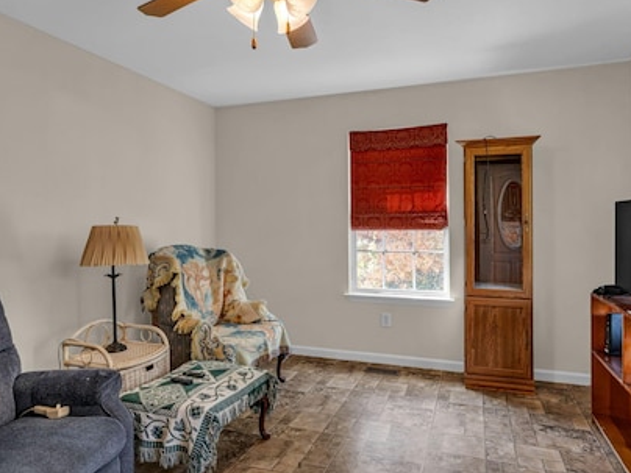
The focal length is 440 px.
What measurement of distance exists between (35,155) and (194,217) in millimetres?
1700

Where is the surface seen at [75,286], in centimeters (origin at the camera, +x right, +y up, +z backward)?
(-168, -35, -310)

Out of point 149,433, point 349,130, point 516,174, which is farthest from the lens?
point 349,130

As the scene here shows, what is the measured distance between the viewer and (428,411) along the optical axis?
124 inches

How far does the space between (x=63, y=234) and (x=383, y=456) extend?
2505mm

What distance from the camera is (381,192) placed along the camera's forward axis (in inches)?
160

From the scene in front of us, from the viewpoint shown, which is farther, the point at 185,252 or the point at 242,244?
the point at 242,244

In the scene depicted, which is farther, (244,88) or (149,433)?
(244,88)

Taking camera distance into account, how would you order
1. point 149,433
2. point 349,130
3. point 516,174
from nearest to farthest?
point 149,433, point 516,174, point 349,130

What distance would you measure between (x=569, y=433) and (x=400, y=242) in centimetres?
195

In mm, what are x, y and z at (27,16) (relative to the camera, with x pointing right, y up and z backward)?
(-1729, 1327, -2613)

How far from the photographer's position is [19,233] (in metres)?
2.72

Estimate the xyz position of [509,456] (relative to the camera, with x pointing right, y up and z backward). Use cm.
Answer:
(113, -127, -255)

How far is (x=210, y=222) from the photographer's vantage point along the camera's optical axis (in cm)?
462

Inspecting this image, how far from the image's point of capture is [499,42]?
2.97 m

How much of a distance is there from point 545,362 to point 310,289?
2.17 meters

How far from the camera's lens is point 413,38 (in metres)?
2.90

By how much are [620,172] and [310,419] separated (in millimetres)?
3027

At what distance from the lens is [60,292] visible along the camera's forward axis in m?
2.98

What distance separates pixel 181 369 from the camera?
2.76 metres

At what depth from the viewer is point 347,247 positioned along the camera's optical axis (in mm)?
4231

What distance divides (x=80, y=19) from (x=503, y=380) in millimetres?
3899
